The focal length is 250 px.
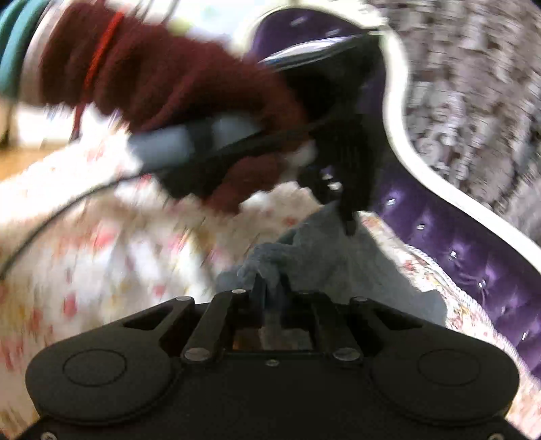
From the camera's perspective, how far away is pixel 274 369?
53mm

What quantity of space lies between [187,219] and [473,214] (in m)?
0.54

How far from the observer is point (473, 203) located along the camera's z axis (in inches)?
16.78

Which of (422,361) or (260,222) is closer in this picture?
(422,361)

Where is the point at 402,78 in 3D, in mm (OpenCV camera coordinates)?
(331, -374, 512)

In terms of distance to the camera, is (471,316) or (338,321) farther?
(471,316)

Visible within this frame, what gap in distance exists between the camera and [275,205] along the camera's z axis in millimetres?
338

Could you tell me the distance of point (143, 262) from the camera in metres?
0.17

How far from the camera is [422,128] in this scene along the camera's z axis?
505mm

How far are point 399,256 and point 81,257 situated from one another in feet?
1.40

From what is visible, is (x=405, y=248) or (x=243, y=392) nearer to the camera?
(x=243, y=392)

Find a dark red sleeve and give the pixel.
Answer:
(169,78)

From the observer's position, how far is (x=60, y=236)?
13.9cm

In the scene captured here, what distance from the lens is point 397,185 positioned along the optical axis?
1.718 ft

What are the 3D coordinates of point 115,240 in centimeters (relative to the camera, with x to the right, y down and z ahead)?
(-12.2, 1.3, 16.7)

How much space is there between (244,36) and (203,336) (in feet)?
2.37

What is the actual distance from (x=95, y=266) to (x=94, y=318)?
38 millimetres

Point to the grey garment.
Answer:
(314, 250)

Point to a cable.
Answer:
(51, 220)

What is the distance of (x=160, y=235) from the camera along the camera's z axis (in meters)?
0.20
